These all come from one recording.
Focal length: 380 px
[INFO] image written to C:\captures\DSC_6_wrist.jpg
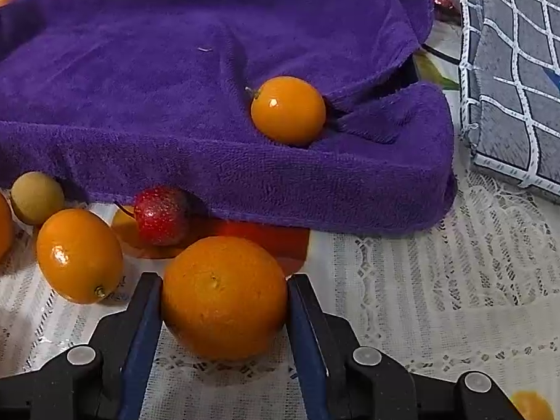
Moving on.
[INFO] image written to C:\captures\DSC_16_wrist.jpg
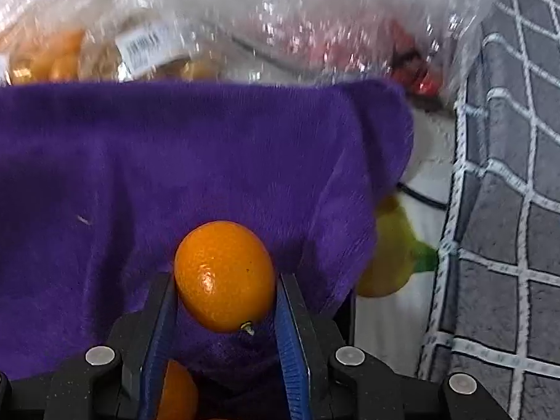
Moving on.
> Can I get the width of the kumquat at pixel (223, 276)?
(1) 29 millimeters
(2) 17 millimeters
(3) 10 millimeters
(1) 29 millimeters
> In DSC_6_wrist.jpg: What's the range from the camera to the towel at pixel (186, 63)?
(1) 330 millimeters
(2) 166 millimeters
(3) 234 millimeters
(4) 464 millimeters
(3) 234 millimeters
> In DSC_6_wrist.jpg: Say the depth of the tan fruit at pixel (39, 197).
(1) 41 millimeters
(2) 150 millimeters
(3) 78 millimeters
(2) 150 millimeters
